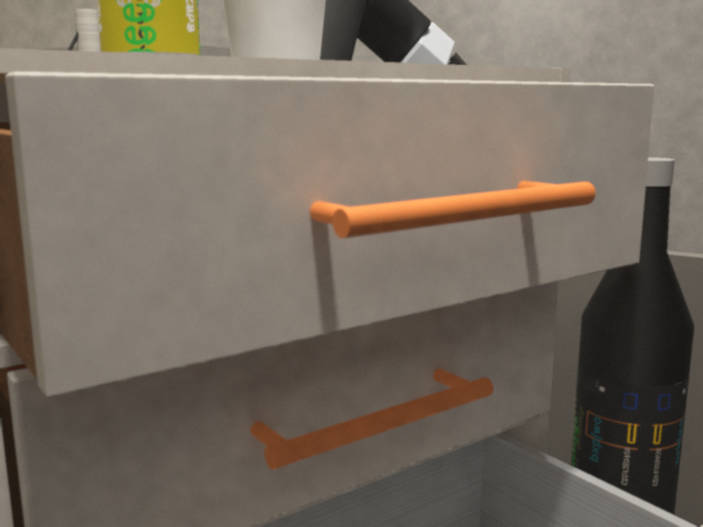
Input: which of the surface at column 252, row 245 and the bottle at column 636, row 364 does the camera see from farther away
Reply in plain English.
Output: It's the bottle at column 636, row 364.
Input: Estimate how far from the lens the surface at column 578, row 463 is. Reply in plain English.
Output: 53.5 cm from the camera.
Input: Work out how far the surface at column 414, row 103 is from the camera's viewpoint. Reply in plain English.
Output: The depth is 30.8 cm.
